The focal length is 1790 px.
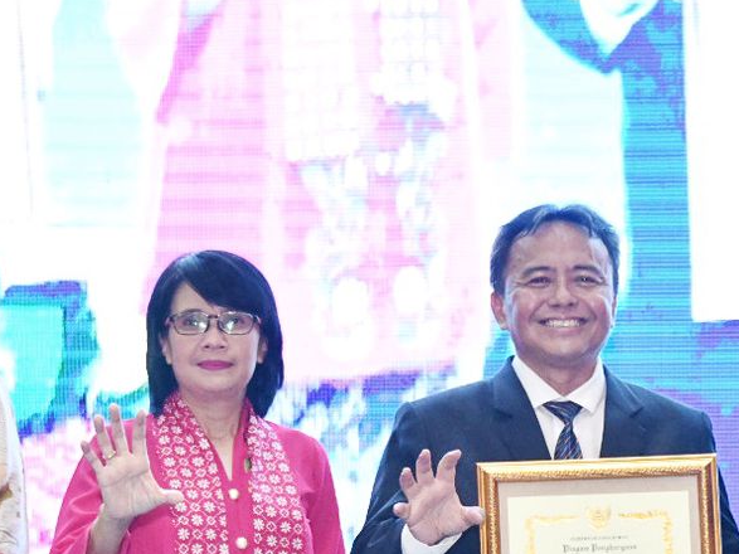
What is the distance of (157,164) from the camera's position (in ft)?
14.9

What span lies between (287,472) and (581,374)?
1.60ft

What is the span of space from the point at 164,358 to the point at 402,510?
19.0 inches

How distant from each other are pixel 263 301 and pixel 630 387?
595 mm

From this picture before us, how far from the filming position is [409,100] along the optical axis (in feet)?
14.7

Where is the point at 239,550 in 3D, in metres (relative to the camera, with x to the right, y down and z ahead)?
(-0.20, 0.41, 2.72)

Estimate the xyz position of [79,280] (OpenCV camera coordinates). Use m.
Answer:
(-0.70, 0.01, 4.50)

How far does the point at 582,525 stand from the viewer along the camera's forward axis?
2.59 meters

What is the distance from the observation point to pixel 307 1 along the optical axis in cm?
449

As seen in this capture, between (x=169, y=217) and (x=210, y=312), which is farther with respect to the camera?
(x=169, y=217)

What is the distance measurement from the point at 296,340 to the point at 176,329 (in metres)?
1.62

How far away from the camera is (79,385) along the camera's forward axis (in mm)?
4480

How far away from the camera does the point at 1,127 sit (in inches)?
178

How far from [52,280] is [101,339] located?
188 mm

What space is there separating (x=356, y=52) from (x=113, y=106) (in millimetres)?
615

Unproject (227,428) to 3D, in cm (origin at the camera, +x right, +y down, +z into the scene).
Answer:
(-22, 24, 285)

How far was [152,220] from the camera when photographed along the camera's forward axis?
14.9 ft

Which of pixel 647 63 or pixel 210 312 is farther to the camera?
pixel 647 63

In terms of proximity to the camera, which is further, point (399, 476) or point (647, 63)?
point (647, 63)

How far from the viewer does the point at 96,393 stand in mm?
4482

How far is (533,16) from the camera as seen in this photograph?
4491 mm
